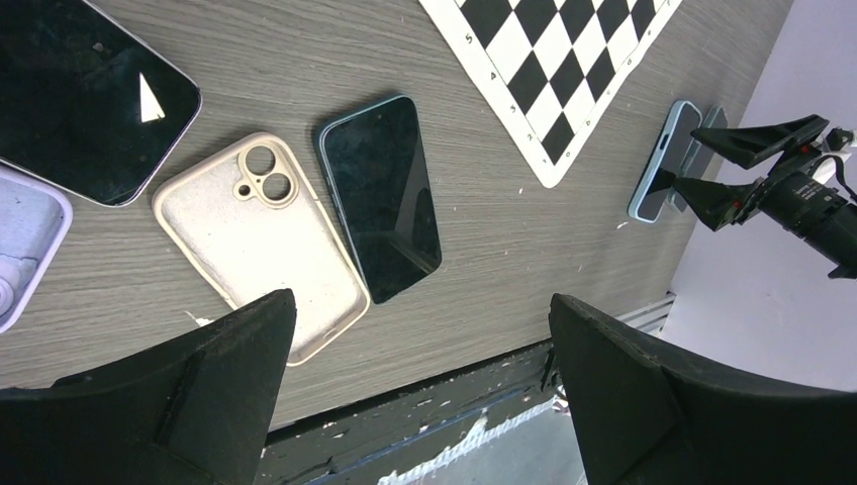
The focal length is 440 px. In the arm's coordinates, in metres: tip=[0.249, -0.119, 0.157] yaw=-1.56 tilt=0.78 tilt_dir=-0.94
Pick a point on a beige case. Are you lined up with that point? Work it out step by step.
Beige case: at (258, 244)
Where the gripper would land, going straight down: (264, 190)
Offset right in the picture ≈ -0.008 m
Offset up in the picture ≈ -0.031 m
Picture right, in the arm's axes = (cos(yaw), sin(yaw)) = (cos(-1.56), sin(-1.56)) = (0.011, -1.000)
Picture up, in the arm's axes = (-sin(yaw), cos(yaw)) = (1.000, 0.011)
Move = offset right · picture right + offset up · picture up = -0.008 · (0.011, -1.000) + (-0.031) · (1.000, 0.011) = (-0.031, 0.008) m
Goal = tip + move = (0.249, -0.119) + (-0.031, 0.008) = (0.218, -0.111) m
Length of the move = √((-0.031)² + 0.008²) = 0.032 m
Lined up (within 0.02 m)? 0.032 ≥ 0.02, so no
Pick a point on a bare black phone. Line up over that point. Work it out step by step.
Bare black phone: at (382, 197)
Where the gripper would land, going straight down: (264, 190)
Offset right in the picture ≈ 0.076 m
Offset up in the picture ≈ -0.019 m
Picture right, in the arm's axes = (cos(yaw), sin(yaw)) = (cos(-1.56), sin(-1.56)) = (0.011, -1.000)
Picture up, in the arm's axes = (-sin(yaw), cos(yaw)) = (1.000, 0.011)
Move = offset right · picture right + offset up · picture up = 0.076 · (0.011, -1.000) + (-0.019) · (1.000, 0.011) = (-0.018, -0.076) m
Goal = tip + move = (0.249, -0.119) + (-0.018, -0.076) = (0.231, -0.195) m
Length of the move = √((-0.018)² + (-0.076)²) = 0.078 m
Already lined up (within 0.02 m)? 0.078 ≥ 0.02, so no
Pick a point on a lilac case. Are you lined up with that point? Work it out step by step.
Lilac case: at (24, 237)
Where the gripper would land, going straight down: (264, 190)
Offset right in the picture ≈ -0.105 m
Offset up in the picture ≈ 0.002 m
Picture right, in the arm's axes = (cos(yaw), sin(yaw)) = (cos(-1.56), sin(-1.56)) = (0.011, -1.000)
Picture up, in the arm's axes = (-sin(yaw), cos(yaw)) = (1.000, 0.011)
Move = offset right · picture right + offset up · picture up = -0.105 · (0.011, -1.000) + 0.002 · (1.000, 0.011) = (0.001, 0.105) m
Goal = tip + move = (0.249, -0.119) + (0.001, 0.105) = (0.250, -0.014) m
Length of the move = √(0.001² + 0.105²) = 0.105 m
Lined up (within 0.02 m)? 0.105 ≥ 0.02, so no
